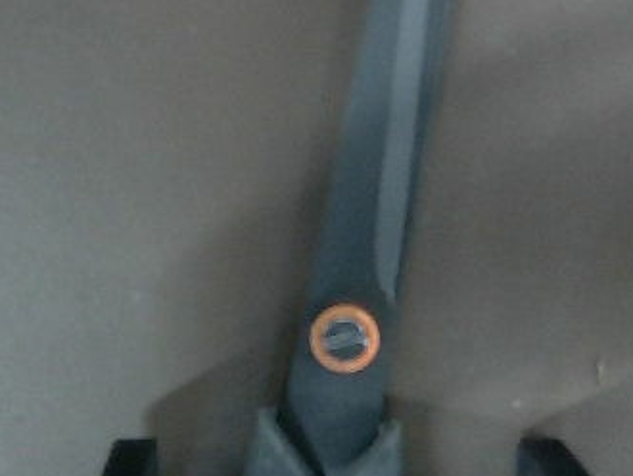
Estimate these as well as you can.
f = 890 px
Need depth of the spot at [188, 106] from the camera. 14.6 centimetres
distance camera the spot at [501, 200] 14.6 centimetres
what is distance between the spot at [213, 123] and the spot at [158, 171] 1.3 centimetres
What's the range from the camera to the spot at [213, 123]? 14.6 centimetres
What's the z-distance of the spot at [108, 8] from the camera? 14.3 centimetres
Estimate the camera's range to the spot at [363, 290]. 14.6 centimetres
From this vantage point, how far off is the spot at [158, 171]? 14.8 centimetres
